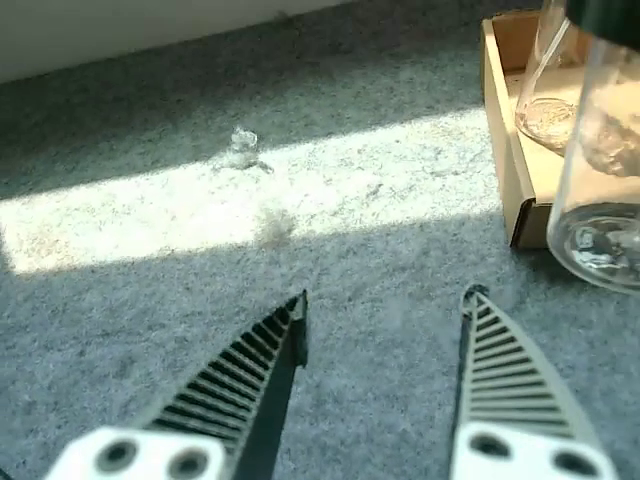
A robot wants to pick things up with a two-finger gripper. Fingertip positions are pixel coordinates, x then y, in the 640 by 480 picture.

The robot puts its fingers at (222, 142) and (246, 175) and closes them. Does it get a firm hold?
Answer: No

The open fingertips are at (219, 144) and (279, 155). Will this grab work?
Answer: Yes

